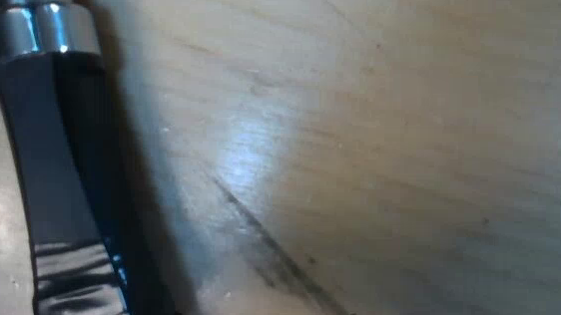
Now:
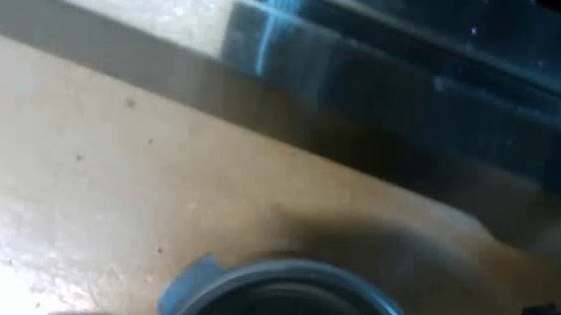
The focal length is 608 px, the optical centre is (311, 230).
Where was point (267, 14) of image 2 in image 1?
out of view
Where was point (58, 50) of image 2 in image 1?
out of view
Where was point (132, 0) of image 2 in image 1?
out of view
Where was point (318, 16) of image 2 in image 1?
out of view
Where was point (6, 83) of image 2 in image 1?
out of view
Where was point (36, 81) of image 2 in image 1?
out of view
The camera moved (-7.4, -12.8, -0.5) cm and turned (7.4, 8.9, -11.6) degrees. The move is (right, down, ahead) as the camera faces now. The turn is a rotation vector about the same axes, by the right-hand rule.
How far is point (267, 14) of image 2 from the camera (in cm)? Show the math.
Same point in image 1: out of view, so can't triangulate
Depth by eye ~ 9.7 cm
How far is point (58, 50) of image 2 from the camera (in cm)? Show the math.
Same point in image 1: out of view, so can't triangulate
Depth by eye ~ 14.7 cm
